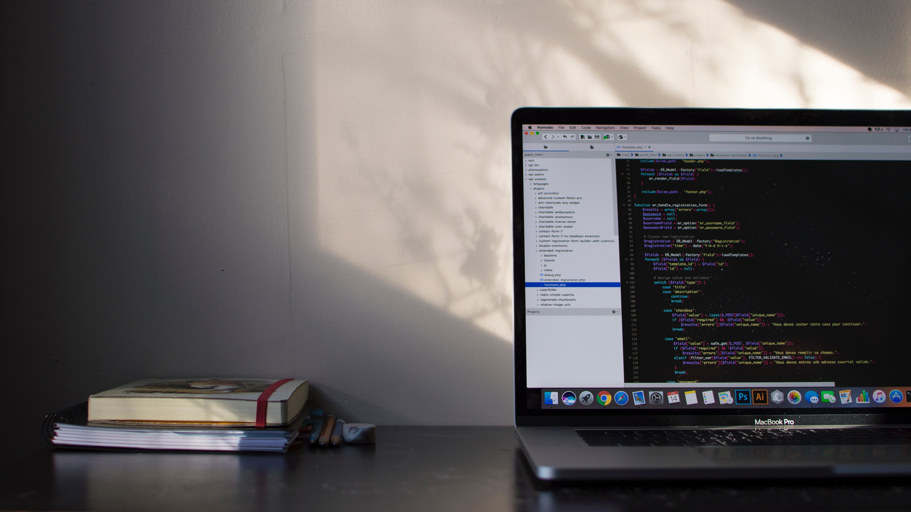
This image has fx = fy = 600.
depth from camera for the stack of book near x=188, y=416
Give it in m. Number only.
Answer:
0.41
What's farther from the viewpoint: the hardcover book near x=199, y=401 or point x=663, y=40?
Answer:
point x=663, y=40
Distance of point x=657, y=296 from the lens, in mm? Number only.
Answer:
406
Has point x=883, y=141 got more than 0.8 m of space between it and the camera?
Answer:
no
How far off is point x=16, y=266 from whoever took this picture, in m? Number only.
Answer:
0.51
